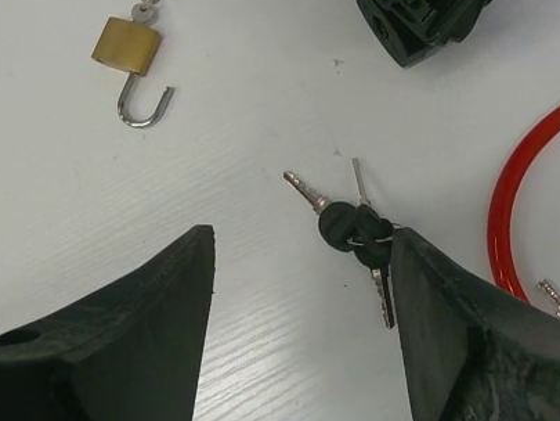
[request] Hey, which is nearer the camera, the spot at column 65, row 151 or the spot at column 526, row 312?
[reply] the spot at column 526, row 312
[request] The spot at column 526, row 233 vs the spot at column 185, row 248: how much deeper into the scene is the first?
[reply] approx. 18.7 centimetres
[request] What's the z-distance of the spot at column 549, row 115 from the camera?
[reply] approx. 31.6 centimetres
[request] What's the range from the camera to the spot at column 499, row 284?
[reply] approx. 30.4 centimetres
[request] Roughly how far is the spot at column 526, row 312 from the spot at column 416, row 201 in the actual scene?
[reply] approx. 24.1 centimetres
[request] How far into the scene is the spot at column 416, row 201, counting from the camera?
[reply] approx. 32.3 centimetres
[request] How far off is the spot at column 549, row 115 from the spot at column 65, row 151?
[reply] approx. 30.6 centimetres
